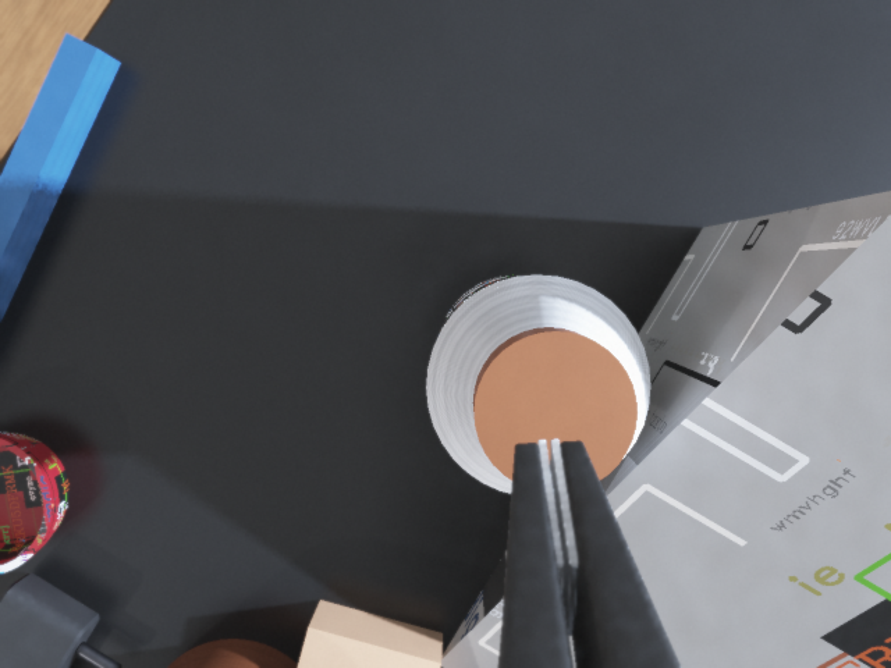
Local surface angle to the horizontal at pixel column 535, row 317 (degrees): 63
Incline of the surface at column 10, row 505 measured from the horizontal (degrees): 0
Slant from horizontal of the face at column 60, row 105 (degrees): 1
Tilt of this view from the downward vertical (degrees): 4
